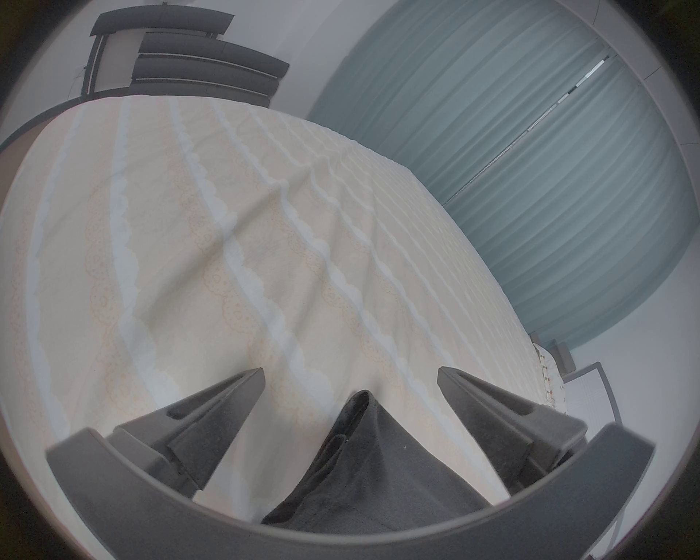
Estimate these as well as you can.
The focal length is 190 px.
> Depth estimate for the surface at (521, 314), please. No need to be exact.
119 centimetres
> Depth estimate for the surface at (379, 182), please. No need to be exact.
44 centimetres
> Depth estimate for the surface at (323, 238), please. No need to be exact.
19 centimetres
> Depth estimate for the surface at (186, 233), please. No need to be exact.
10 centimetres
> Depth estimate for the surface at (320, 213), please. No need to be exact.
21 centimetres
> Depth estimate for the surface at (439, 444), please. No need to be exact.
14 centimetres
